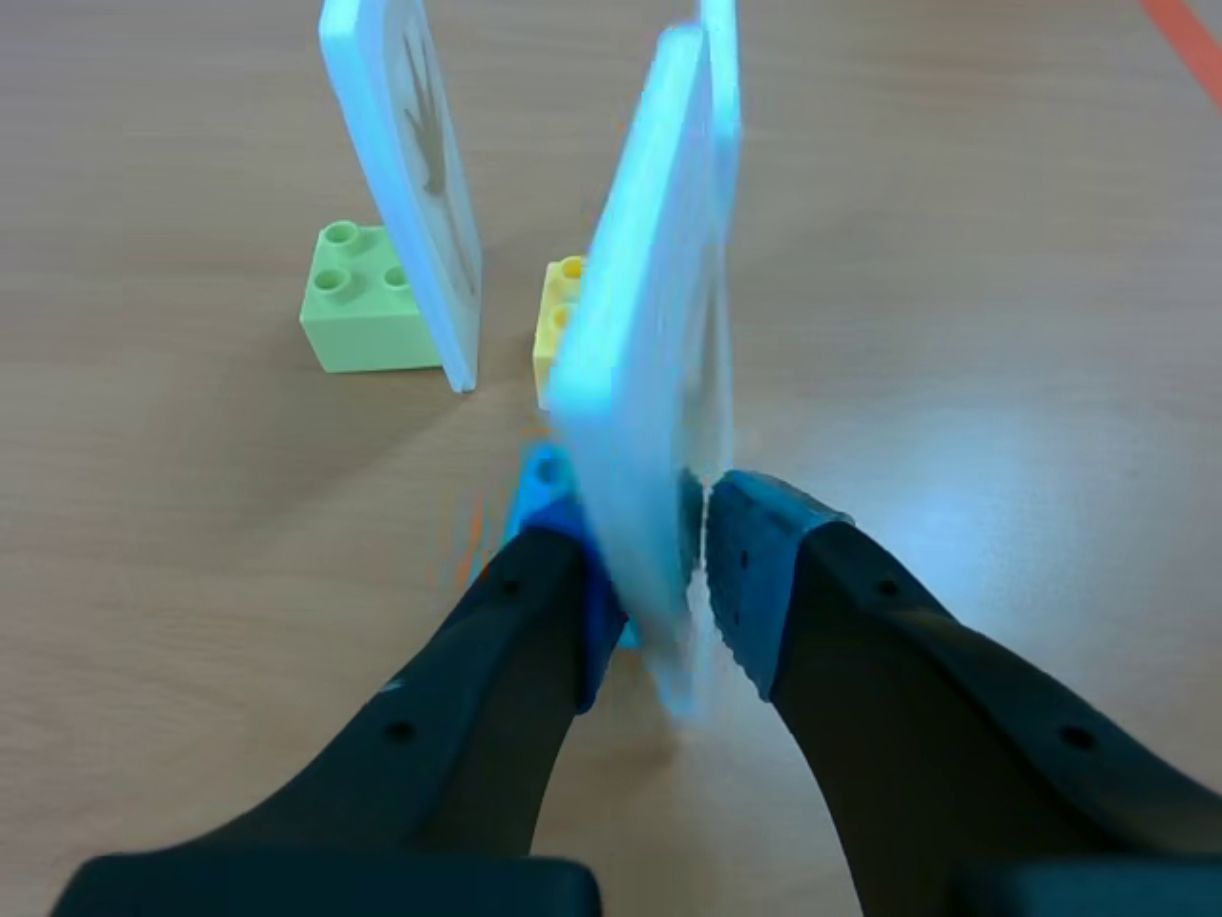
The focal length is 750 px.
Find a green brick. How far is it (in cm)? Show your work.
Pixel: (361, 297)
Edges: (325, 229), (381, 369)
Size in pixels = sqrt((381 - 325)**2 + (369 - 229)**2) = 151 px
True size ~ 3.5 cm
Distance from the camera = focal length * true size / size in pixels = 750 * 3.5 / 151 = 17.4 cm
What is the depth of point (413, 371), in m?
0.19
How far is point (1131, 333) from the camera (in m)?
0.20
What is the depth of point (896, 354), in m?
0.20
